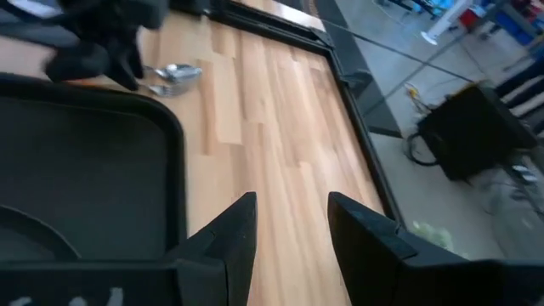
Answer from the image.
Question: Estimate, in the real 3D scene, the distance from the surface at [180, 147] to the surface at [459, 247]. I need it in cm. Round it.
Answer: 219cm

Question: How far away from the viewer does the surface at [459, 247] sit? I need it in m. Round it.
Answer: 1.90m

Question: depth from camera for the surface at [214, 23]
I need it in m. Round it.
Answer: 0.59m

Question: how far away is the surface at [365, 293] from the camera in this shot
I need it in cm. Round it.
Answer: 7cm

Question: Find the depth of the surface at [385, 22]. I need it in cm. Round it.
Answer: 405cm

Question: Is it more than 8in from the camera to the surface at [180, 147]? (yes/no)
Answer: Yes

